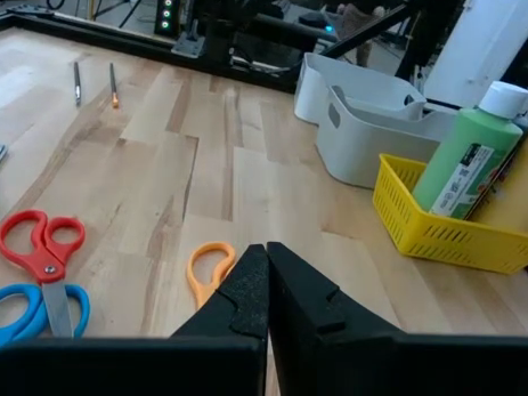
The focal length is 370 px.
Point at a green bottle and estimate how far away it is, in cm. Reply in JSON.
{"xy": [474, 148], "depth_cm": 29.3}
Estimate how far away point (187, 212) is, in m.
0.328
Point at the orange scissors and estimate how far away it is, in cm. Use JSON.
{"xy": [201, 289], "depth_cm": 25.2}
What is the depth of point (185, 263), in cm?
27.7
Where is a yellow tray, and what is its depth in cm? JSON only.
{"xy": [437, 237], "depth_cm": 33.0}
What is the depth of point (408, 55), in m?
0.685
